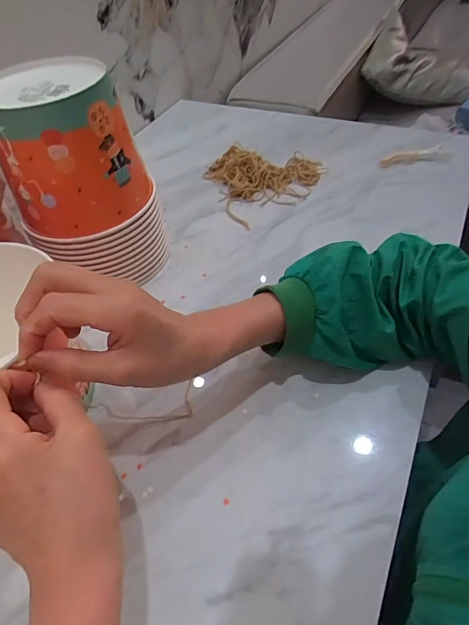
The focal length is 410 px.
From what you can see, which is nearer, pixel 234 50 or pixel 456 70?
pixel 234 50

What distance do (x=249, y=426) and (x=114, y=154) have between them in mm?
303

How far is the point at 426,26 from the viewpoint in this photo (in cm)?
166.3

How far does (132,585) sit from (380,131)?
0.749 m

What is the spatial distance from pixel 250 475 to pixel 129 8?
78.2 centimetres

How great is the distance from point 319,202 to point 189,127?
1.106 ft

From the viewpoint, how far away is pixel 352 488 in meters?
0.343

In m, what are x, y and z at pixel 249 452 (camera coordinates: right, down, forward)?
(0.013, 0.126, 0.372)

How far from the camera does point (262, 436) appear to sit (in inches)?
15.01

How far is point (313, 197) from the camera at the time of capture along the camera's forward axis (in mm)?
616

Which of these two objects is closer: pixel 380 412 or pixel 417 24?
pixel 380 412

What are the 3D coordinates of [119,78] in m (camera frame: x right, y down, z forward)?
(-0.203, -0.413, 0.734)

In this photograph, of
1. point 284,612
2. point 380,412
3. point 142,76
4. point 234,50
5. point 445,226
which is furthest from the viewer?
point 234,50

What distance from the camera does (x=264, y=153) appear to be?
28.63 inches

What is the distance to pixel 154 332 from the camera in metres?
0.279

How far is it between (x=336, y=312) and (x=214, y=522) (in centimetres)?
19.8

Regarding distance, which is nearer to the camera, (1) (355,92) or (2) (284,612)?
(2) (284,612)

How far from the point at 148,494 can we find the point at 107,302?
180 millimetres

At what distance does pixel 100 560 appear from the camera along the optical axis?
21.9 cm

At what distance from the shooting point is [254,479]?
0.356m

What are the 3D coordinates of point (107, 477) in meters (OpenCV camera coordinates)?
(-0.074, 0.096, 0.241)

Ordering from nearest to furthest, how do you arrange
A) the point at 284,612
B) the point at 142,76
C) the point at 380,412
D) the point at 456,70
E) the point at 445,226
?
1. the point at 284,612
2. the point at 380,412
3. the point at 445,226
4. the point at 142,76
5. the point at 456,70

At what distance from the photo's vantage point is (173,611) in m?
0.296
